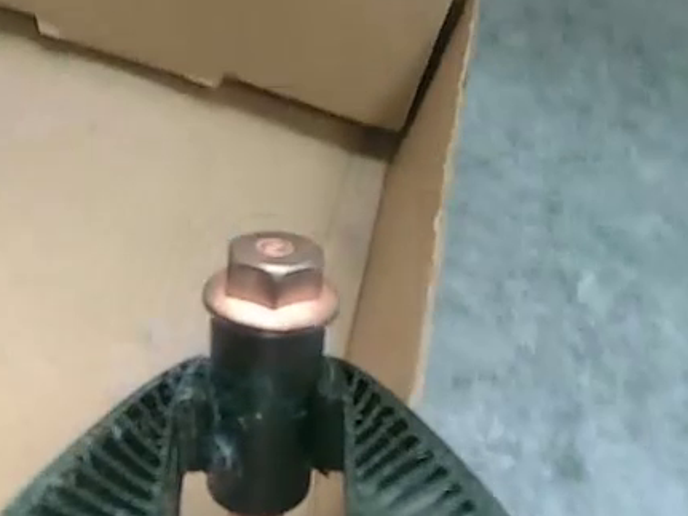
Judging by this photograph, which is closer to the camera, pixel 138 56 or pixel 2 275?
pixel 2 275

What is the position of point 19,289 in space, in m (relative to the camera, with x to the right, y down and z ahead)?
(-0.075, 0.007, 0.165)

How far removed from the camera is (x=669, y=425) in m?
0.169

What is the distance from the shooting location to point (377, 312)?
0.504 ft

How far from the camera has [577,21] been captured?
9.16 inches

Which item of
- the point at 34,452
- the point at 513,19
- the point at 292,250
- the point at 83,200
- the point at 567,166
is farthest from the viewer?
the point at 513,19

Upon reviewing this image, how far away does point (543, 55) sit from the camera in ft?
0.734

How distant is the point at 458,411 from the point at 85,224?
0.328ft

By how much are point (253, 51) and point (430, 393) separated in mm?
98

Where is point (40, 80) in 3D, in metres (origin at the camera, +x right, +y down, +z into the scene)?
(-0.083, -0.049, 0.194)

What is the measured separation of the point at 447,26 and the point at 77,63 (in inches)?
4.03

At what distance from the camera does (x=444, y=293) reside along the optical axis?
0.588ft

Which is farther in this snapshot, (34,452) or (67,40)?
(67,40)

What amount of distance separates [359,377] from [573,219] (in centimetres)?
10.4

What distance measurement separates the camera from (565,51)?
0.740 ft

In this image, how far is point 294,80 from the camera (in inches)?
7.53

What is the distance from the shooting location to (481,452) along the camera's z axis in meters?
0.161

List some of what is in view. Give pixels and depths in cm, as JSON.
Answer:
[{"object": "sleeved bolt", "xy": [270, 289], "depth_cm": 10.2}]
